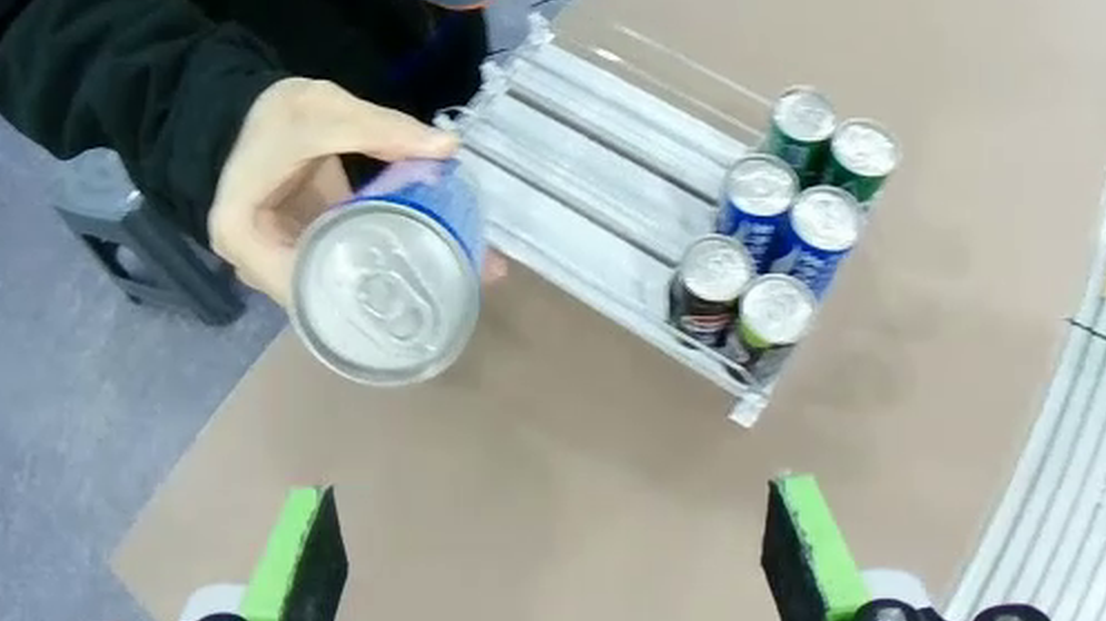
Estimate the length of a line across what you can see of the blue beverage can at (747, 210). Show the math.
Physical size ≈ 5.0 cm
Endpoints: (722, 205), (789, 219)
Size in pixels = sqrt((789 - 722)^2 + (219 - 205)^2) = 68 px
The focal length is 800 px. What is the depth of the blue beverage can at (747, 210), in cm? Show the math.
Depth = focal length * physical size / size in pixels = 800 * 5.0 / 68 = 58.8 cm
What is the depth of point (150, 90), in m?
0.359
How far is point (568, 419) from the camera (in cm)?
64.1
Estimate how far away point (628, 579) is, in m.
0.583
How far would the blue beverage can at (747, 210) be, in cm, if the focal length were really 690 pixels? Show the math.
Depth = focal length * physical size / size in pixels = 690 * 5.0 / 68 = 50.7 cm
